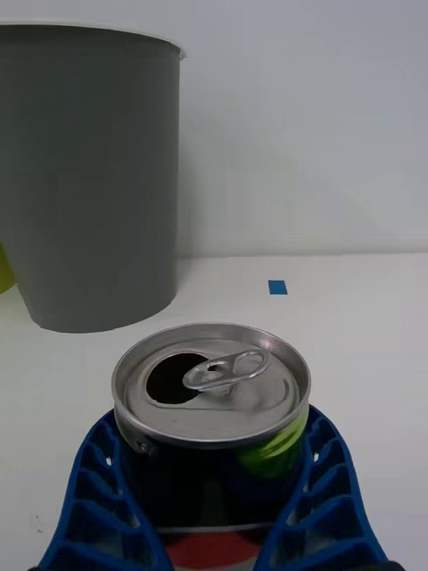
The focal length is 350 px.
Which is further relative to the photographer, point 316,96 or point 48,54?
point 316,96

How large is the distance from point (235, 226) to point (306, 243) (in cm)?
9.9

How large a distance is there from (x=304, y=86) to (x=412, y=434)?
371mm

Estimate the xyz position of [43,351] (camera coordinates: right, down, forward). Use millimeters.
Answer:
(-140, 53, 292)

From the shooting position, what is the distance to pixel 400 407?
21.7 cm

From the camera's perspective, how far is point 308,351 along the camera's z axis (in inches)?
10.84

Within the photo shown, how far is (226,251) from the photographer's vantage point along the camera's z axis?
0.49 metres

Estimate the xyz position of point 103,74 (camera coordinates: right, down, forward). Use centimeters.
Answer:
(-7.0, -14.1, 22.9)

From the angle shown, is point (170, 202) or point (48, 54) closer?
point (48, 54)

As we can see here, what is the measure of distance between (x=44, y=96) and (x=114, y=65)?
5.0 cm

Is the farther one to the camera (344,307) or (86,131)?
(344,307)

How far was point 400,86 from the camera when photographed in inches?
15.45

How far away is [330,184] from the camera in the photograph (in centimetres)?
44.2

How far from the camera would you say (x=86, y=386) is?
24.8 cm

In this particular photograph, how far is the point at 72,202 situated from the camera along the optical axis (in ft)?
0.86

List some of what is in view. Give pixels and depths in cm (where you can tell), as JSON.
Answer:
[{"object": "can", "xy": [211, 392]}, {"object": "gray bin", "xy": [88, 178], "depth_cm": 25.8}]

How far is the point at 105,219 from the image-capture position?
27.7 cm

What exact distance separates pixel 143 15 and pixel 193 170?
0.17 metres
